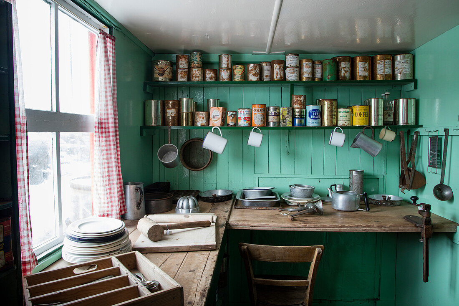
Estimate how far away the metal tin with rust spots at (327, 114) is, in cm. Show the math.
Endpoints: (327, 99), (327, 126)
Real size ≈ 22.3 cm
Size in the image = 126 - 99 = 27 px
Focal length ≈ 300 px
Distance = focal length * real size / size in the image = 300 * 22.3 / 27 = 247.8 cm
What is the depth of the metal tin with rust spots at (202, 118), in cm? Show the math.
Endpoints: (194, 118), (209, 118)
Real size ≈ 12.2 cm
Size in the image = 209 - 194 = 15 px
Distance = focal length * real size / size in the image = 300 * 12.2 / 15 = 244.0 cm
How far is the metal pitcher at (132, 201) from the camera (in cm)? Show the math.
Endpoints: (134, 182), (134, 219)
Real size ≈ 25.5 cm
Size in the image = 219 - 182 = 37 px
Distance = focal length * real size / size in the image = 300 * 25.5 / 37 = 206.8 cm
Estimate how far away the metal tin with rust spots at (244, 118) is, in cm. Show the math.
Endpoints: (244, 108), (244, 126)
Real size ≈ 14.8 cm
Size in the image = 126 - 108 = 18 px
Distance = focal length * real size / size in the image = 300 * 14.8 / 18 = 246.7 cm
